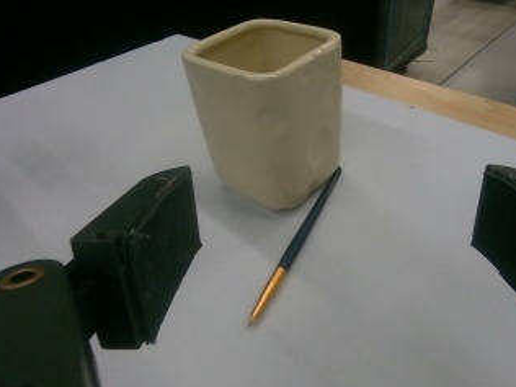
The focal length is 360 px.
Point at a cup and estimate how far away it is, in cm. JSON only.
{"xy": [257, 142], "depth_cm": 21.7}
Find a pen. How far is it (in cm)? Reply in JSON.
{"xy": [276, 278], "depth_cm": 21.6}
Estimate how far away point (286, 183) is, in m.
0.24
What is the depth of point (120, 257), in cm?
6.7
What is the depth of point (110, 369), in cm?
18.7
